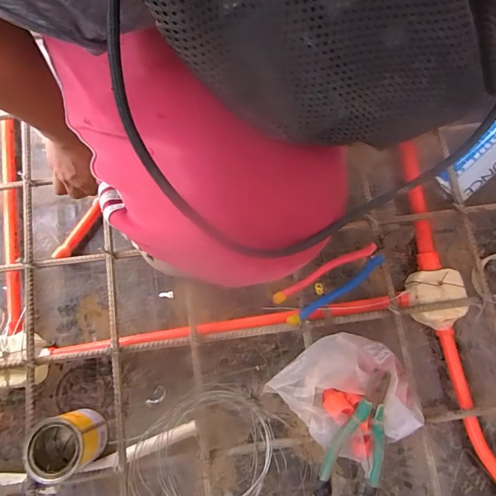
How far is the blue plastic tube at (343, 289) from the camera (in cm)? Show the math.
Endpoints: (291, 324), (383, 256)
Real span ~ 18.2 cm
Span in the image = sqrt((383 - 291)**2 + (324 - 256)**2) = 114 px
Focal length ~ 390 px
Distance from the camera = focal length * real span / span in the image = 390 * 18.2 / 114 = 62.3 cm
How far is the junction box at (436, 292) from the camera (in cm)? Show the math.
Endpoints: (405, 291), (466, 291)
Real span ~ 10.5 cm
Span in the image = 466 - 405 = 61 px
Distance from the camera = focal length * real span / span in the image = 390 * 10.5 / 61 = 67.1 cm
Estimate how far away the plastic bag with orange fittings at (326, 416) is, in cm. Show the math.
Endpoints: (310, 345), (398, 440)
Real span ~ 19.5 cm
Span in the image = sqrt((398 - 310)**2 + (440 - 345)**2) = 129 px
Distance from the camera = focal length * real span / span in the image = 390 * 19.5 / 129 = 59.0 cm
